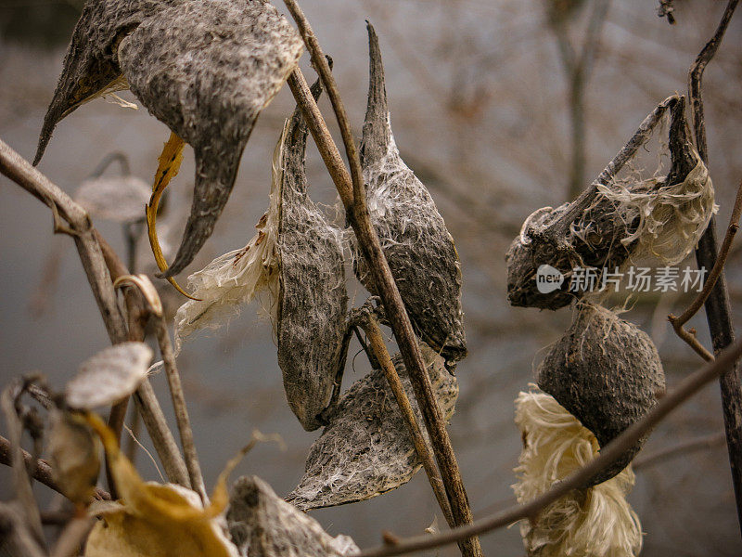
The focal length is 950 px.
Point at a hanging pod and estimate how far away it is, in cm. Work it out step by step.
Location: (309, 288)
Edge pixels: (314, 84), (317, 427)
Size in pixels = sqrt((317 - 314)^2 + (427 - 84)^2) = 343 px
Real size ≈ 9.3 cm
Distance from the camera = focal length * real size / size in pixels = 950 * 9.3 / 343 = 25.8 cm
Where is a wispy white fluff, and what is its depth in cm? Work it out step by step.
Location: (236, 271)
Edge pixels: (179, 351), (285, 126)
Size in pixels = sqrt((285 - 179)^2 + (351 - 126)^2) = 249 px
Real size ≈ 7.0 cm
Distance from the camera = focal length * real size / size in pixels = 950 * 7.0 / 249 = 26.7 cm
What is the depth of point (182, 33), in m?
0.22
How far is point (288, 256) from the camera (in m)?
0.26
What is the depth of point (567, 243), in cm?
28.0
